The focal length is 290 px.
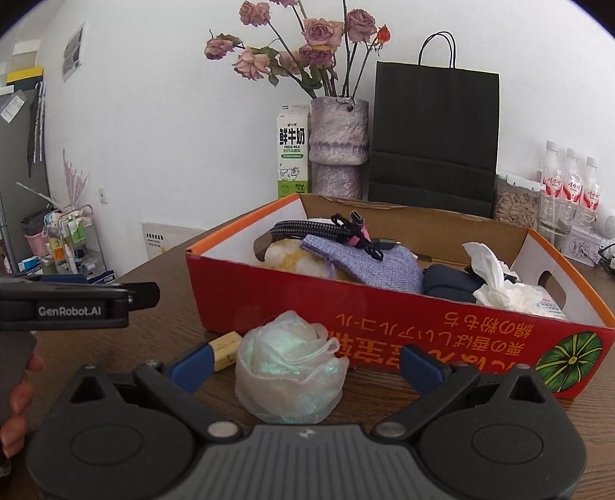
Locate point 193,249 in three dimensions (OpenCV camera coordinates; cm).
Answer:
(-8.6, -2.2, 20.3)

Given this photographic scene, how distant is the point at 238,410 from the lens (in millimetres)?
162

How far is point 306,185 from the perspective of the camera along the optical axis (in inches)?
25.30

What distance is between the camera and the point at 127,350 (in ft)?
0.67

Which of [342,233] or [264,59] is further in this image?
[264,59]

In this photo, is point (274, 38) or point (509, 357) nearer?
point (509, 357)

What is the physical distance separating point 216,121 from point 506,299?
0.88 m

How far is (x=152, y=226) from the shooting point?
1080mm

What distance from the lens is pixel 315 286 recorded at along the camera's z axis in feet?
0.55

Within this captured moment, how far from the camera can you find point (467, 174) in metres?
0.46

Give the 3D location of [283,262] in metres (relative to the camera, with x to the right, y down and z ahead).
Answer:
(-0.022, -0.013, 0.250)

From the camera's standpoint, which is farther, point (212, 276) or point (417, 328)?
point (212, 276)

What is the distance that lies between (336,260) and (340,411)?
0.10m

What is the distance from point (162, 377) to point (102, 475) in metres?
0.04

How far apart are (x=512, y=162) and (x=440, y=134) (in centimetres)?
21.3

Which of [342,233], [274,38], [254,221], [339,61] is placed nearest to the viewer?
[342,233]

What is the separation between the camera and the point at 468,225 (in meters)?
0.32

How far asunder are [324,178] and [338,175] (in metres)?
0.03

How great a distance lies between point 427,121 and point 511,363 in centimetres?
48.4

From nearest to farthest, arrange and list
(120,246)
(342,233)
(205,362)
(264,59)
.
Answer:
(205,362)
(342,233)
(264,59)
(120,246)

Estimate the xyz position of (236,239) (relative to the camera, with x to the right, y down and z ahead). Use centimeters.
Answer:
(-6.5, -3.5, 25.2)

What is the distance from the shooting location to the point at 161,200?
996mm

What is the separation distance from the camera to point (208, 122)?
76.6 centimetres
